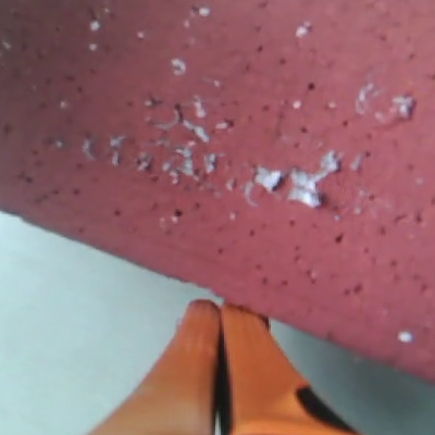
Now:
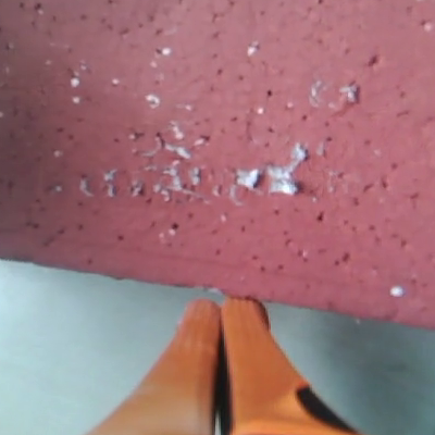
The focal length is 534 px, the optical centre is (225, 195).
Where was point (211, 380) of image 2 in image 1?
on the gripper
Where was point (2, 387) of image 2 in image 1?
[19, 280]
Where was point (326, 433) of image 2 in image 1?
on the gripper
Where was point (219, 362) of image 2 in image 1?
on the gripper
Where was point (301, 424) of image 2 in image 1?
on the gripper
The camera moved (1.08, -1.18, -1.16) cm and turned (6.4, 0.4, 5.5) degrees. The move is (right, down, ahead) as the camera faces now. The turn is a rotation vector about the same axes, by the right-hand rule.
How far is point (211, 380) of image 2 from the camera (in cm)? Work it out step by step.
Same point in image 1: it moves with the camera, so can't triangulate
Estimated depth ≈ 8.4 cm
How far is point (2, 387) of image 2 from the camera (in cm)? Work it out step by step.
Same point in image 1: (19, 280)
Lens distortion: small
Corrected for the turn = (19, 280) rotated by (-6.4, -0.4, -5.5) degrees = (21, 363)
Shift in y = 363 - 387 = -24 px
Pixels from centre = 363 - 195 = 168 px
Depth = (focal length · move down - pixels from centre · move ahead) / shift = (534 · (-1.18) - 168 · (-1.16)) / (-24) = (-630.12 - (-194.88)) / (-24) = -435.24 / (-24) = 18.1 cm
